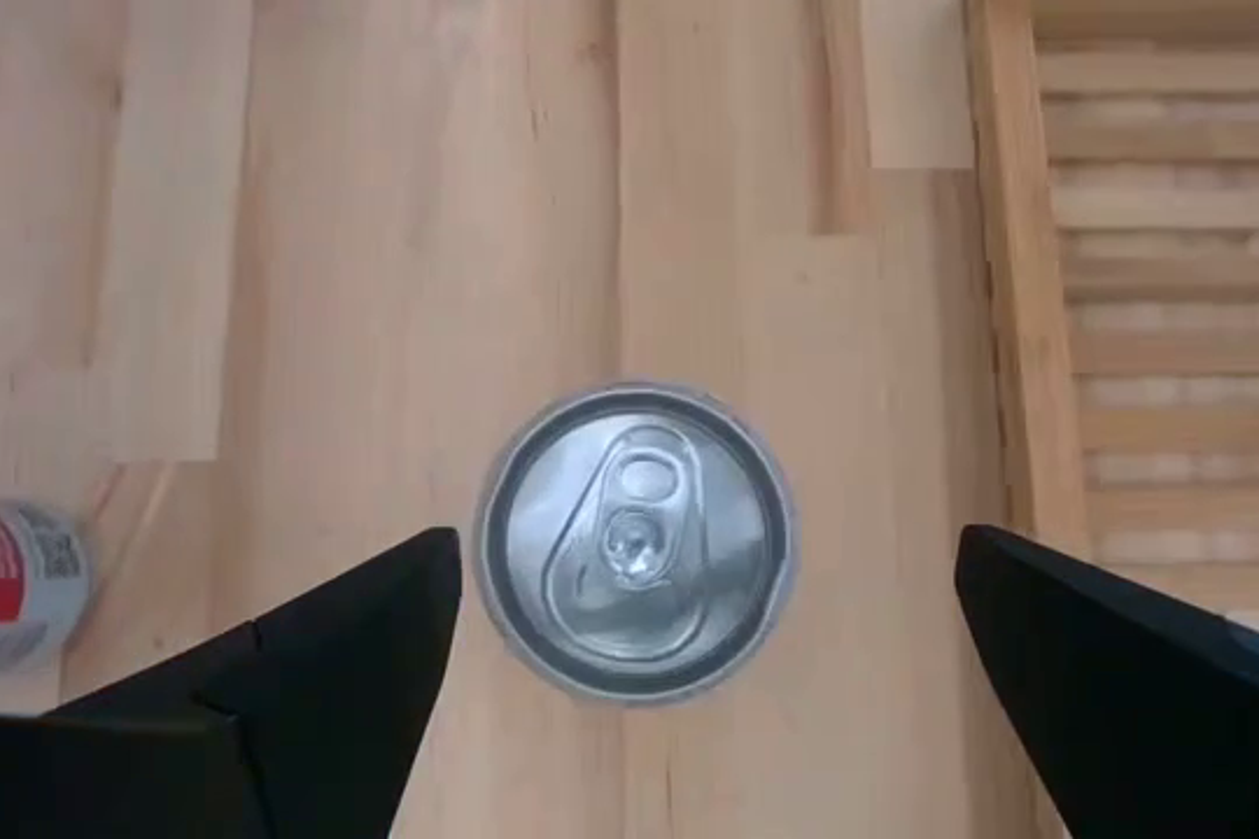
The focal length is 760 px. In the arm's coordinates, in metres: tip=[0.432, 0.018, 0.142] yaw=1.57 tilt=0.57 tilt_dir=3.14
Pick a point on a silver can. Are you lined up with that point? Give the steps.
Silver can: at (635, 520)
Where the gripper would land: (705, 560)
Offset right in the image ≈ -0.013 m
Offset up in the image ≈ 0.007 m
Image right, in the arm's axes = (cos(yaw), sin(yaw)) = (cos(1.57), sin(1.57)) = (0.001, 1.000)
Image up, in the arm's axes = (-sin(yaw), cos(yaw)) = (-1.000, 0.001)
Move = offset right × image right + offset up × image up = -0.013 × (0.001, 1.000) + 0.007 × (-1.000, 0.001) = (-0.007, -0.013) m
Goal = tip + move = (0.432, 0.018) + (-0.007, -0.013) = (0.425, 0.005) m
Length of the move = √((-0.007)² + (-0.013)²) = 0.015 m
Lined up (within 0.02 m)? 0.015 < 0.02, so yes
